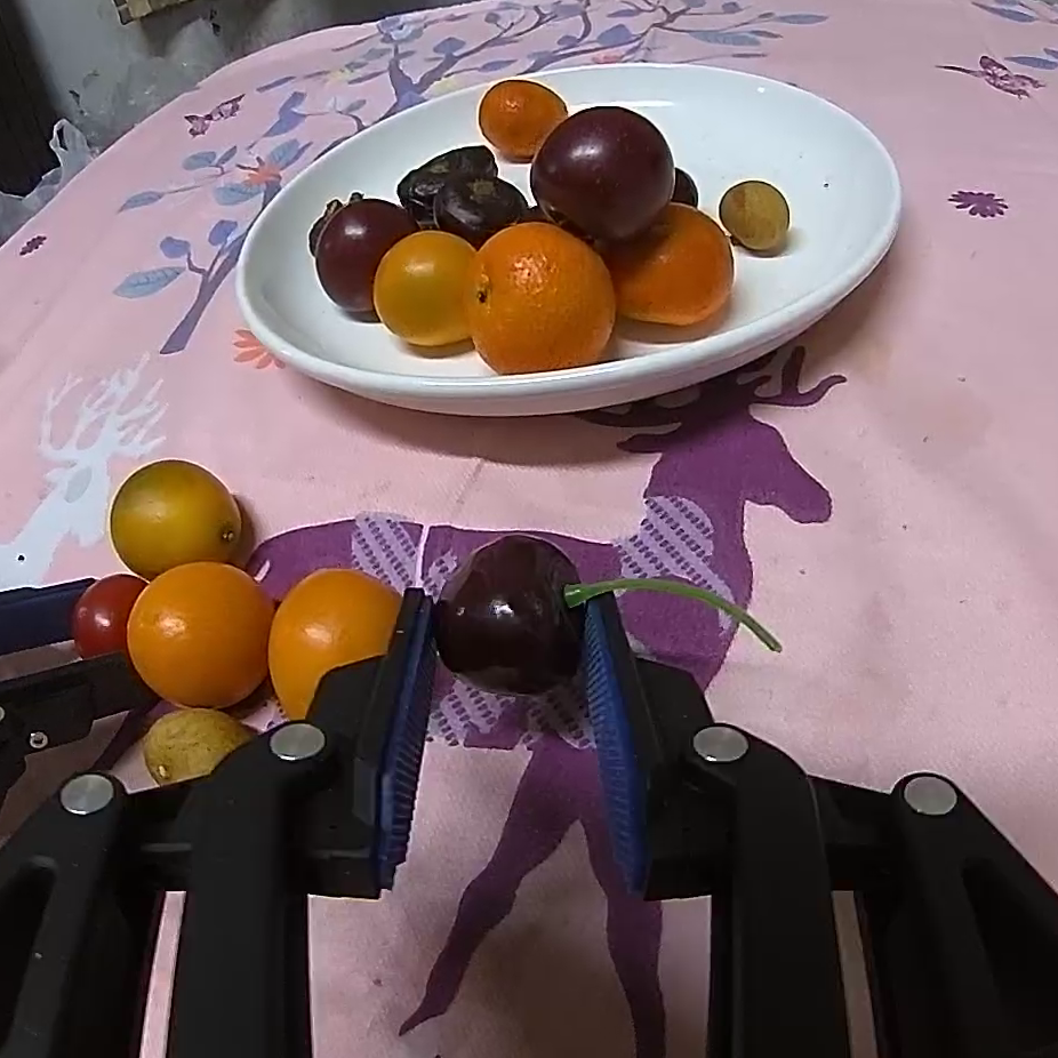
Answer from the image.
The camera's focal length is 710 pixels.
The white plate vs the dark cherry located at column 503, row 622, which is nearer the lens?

The dark cherry

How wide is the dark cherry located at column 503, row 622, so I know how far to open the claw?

~2.4 cm

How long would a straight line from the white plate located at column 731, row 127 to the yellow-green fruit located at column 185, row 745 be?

~32.2 cm

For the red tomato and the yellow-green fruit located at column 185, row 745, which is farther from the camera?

The red tomato

